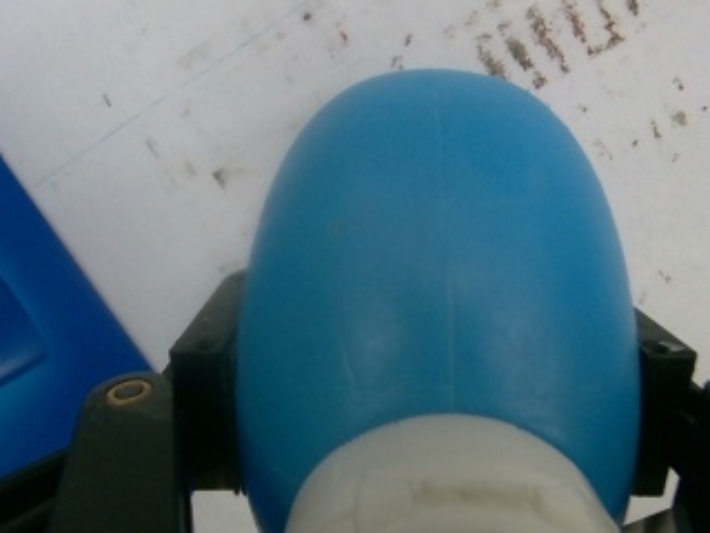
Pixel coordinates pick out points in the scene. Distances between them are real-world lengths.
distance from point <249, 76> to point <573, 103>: 13.5 centimetres
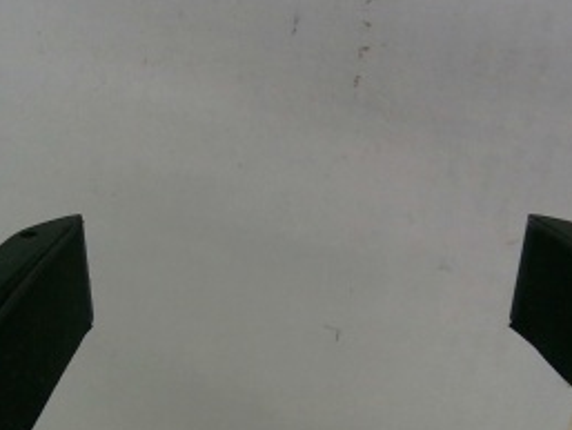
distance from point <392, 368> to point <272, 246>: 7.4 centimetres
